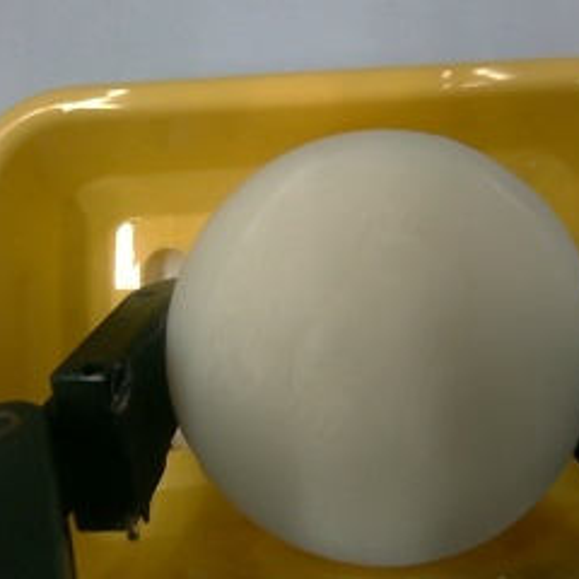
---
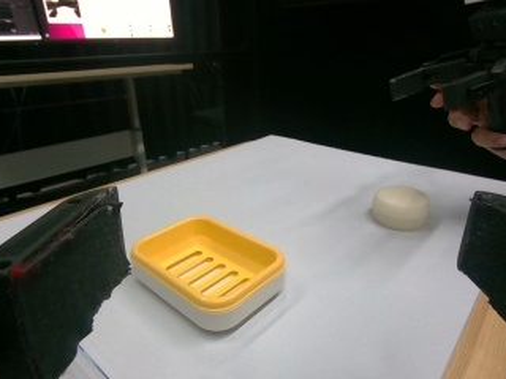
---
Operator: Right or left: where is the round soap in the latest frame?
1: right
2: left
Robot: 1
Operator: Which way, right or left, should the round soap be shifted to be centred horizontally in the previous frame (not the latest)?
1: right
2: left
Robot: 2
